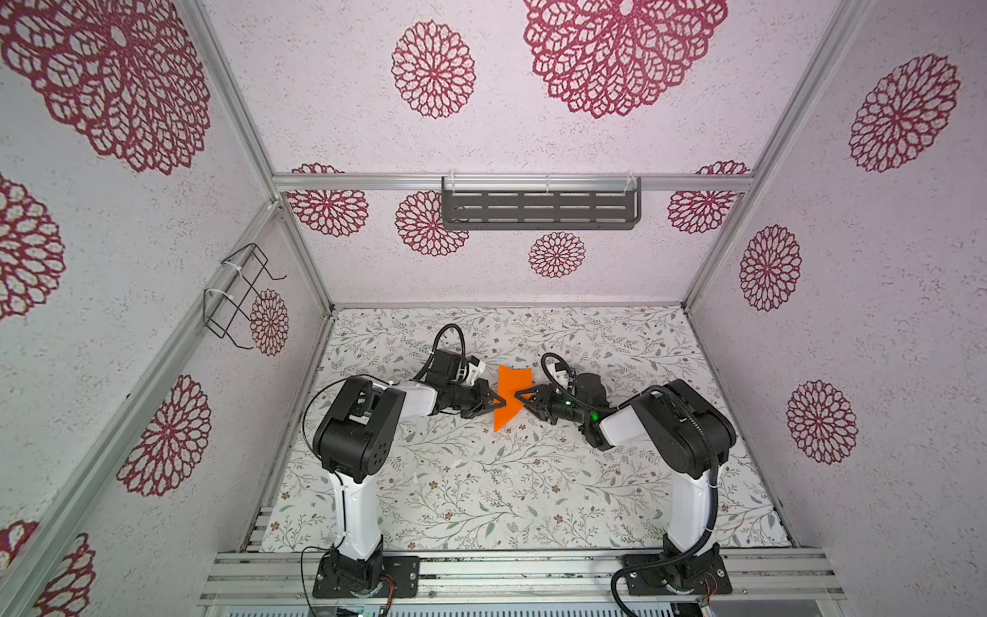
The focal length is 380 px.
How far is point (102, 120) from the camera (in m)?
0.55
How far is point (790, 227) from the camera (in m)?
0.88
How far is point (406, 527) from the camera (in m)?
0.82
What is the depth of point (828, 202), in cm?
77.1
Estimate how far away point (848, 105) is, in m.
0.73
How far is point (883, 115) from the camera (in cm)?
66.4
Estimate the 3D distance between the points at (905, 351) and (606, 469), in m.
0.57
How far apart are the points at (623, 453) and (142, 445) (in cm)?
93.9
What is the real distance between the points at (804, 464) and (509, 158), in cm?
95.9
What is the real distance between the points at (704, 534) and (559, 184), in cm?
79.7
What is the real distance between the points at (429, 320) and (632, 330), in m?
0.63
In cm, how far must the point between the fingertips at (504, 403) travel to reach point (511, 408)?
2.3
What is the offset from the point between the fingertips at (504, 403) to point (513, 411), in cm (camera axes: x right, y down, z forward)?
2.3, 1.7, -1.1
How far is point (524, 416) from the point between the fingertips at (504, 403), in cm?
6.1
